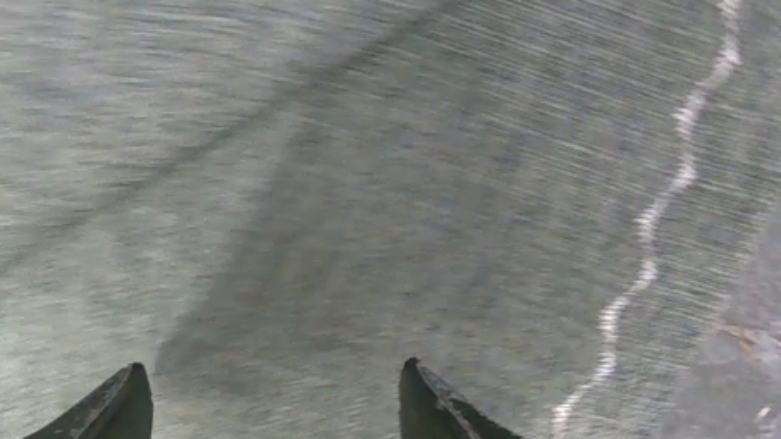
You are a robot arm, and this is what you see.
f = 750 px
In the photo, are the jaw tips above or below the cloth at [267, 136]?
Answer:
below
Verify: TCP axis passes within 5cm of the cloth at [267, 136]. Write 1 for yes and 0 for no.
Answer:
1
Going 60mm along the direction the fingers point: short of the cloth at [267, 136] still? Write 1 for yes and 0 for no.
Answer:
0
